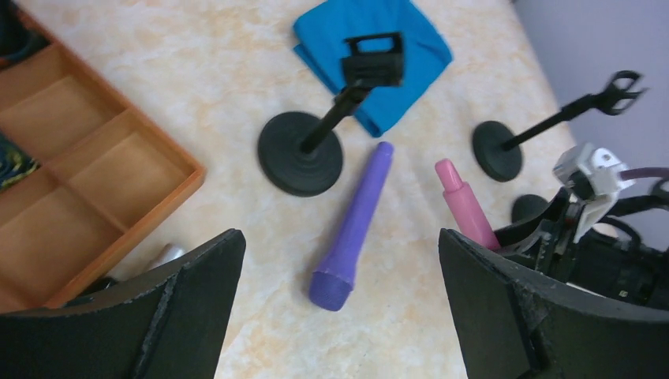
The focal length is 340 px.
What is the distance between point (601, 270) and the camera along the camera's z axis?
301 millimetres

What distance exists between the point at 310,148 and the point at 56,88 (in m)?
0.263

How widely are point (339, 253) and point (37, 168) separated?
0.284 metres

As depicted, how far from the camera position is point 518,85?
700mm

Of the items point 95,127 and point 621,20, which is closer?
point 95,127

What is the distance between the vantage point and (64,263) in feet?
0.989

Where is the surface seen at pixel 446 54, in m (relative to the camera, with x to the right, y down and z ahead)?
(0.183, -0.230, 0.580)

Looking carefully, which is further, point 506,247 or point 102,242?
point 506,247

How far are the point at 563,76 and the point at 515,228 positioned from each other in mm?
586

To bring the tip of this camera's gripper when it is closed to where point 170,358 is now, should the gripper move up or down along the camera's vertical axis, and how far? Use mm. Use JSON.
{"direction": "down", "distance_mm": 23}

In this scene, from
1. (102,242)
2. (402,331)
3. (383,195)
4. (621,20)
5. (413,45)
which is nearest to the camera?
(102,242)

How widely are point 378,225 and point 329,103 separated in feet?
0.598

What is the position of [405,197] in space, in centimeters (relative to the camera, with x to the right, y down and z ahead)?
(9.3, 1.2, 49.1)

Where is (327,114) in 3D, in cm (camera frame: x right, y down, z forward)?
(-1.2, -7.5, 34.2)

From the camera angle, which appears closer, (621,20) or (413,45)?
(413,45)

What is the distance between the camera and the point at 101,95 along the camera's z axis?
33.5 cm

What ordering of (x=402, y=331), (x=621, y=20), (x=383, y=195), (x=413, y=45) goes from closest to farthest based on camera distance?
(x=402, y=331)
(x=383, y=195)
(x=413, y=45)
(x=621, y=20)

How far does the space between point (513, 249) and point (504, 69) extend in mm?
493

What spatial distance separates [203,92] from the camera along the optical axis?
0.405 m

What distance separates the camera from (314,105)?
469 mm

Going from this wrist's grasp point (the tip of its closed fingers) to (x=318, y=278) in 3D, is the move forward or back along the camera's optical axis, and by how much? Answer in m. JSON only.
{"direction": "forward", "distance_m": 0.217}

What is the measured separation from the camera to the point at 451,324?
1.524 ft

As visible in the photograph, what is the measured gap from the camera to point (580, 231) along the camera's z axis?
0.298m

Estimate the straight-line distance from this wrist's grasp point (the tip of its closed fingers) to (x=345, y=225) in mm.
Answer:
257

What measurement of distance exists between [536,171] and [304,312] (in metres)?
0.516

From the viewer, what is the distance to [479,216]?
0.394 metres

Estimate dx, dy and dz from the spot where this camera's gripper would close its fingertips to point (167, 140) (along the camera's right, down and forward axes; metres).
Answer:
(-0.166, -0.067, 0.178)
